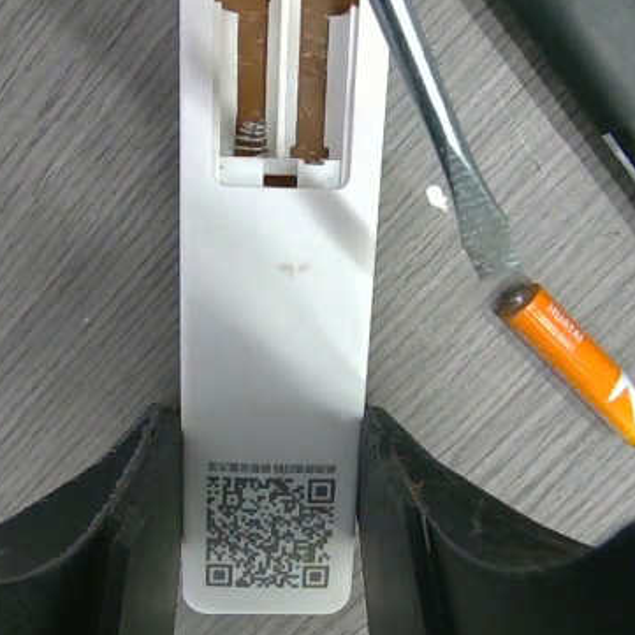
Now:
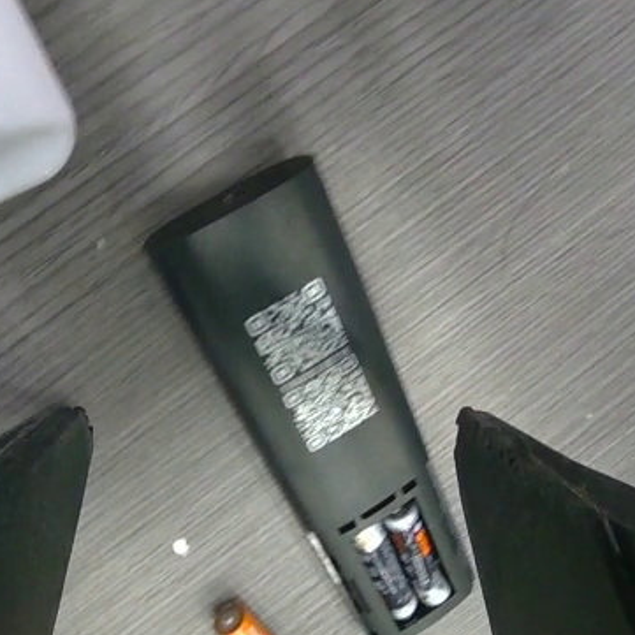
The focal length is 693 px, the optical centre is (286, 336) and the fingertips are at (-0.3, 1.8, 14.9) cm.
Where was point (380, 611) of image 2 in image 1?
out of view
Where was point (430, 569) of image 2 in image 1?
out of view
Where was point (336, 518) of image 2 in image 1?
out of view
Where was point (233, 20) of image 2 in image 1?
out of view
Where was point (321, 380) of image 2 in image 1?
out of view
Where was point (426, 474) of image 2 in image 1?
out of view
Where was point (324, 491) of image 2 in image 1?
[616, 39]
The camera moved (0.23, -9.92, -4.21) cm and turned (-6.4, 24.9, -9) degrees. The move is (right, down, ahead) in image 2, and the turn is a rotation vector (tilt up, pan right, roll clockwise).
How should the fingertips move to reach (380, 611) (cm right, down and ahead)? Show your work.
Same point in image 1: out of view, so can't triangulate
Depth ≈ 20.1 cm
Right of the camera = (x - centre x) × depth / focal length = (380 - 286) × 20.1 / 693 = 2.7 cm
Down from the camera = (y - centre y) × depth / focal length = (611 - 336) × 20.1 / 693 = 8.0 cm
Offset = (right, down, depth) - fingertips = (2.7, 8.0, 20.1) - (-0.3, 1.8, 14.9) = (3.0, 6.2, 5.2) cm
Between the fingers? no
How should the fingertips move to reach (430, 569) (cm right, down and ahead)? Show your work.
Same point in image 1: out of view, so can't triangulate
Depth ≈ 20.2 cm
Right of the camera = (x - centre x) × depth / focal length = (430 - 286) × 20.2 / 693 = 4.2 cm
Down from the camera = (y - centre y) × depth / focal length = (569 - 336) × 20.2 / 693 = 6.8 cm
Offset = (right, down, depth) - fingertips = (4.2, 6.8, 20.2) - (-0.3, 1.8, 14.9) = (4.5, 5.0, 5.3) cm
Between the fingers? no
